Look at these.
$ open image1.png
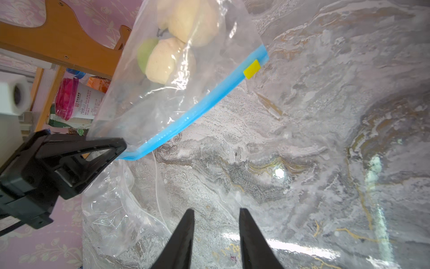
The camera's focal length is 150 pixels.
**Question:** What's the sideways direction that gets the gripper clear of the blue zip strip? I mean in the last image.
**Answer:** right

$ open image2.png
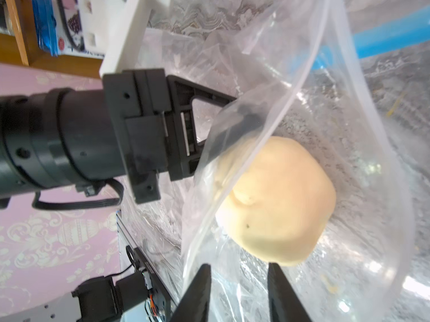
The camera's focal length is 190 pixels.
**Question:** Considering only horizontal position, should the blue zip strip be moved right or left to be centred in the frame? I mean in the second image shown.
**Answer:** left

